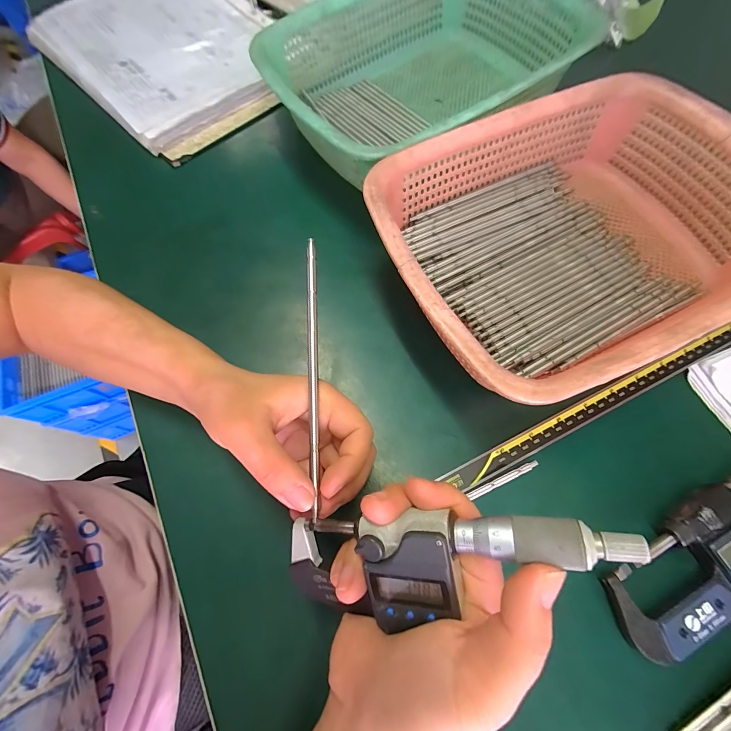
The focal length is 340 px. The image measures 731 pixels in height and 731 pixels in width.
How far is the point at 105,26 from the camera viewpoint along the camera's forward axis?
0.419 metres

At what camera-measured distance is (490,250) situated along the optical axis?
30.4cm

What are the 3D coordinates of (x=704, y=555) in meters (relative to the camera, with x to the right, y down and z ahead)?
(0.216, 0.121, 0.216)

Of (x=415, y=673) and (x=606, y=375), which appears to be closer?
(x=415, y=673)

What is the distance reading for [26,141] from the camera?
2.616 feet

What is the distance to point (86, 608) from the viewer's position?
24.4 centimetres

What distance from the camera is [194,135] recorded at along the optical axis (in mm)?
373

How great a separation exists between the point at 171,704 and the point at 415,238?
0.442 meters

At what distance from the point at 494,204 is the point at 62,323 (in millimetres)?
357

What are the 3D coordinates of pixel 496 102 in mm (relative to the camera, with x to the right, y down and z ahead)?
(109, -218, 281)

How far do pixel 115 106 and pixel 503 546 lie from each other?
1.734ft

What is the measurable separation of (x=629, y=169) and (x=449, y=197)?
0.599ft

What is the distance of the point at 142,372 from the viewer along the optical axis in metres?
0.220

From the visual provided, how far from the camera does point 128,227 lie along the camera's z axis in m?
0.333

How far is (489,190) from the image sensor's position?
319 millimetres

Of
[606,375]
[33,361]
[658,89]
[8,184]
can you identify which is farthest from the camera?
[8,184]

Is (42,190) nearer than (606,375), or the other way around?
(606,375)

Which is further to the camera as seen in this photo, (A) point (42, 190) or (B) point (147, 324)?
(A) point (42, 190)

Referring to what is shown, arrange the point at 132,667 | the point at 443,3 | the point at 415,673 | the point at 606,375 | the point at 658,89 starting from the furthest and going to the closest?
the point at 443,3
the point at 658,89
the point at 132,667
the point at 606,375
the point at 415,673

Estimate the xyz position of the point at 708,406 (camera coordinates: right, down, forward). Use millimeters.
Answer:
(266, 32, 263)

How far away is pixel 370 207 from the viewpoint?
249 millimetres

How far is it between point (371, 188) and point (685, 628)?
34.5 centimetres

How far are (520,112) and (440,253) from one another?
0.128 metres
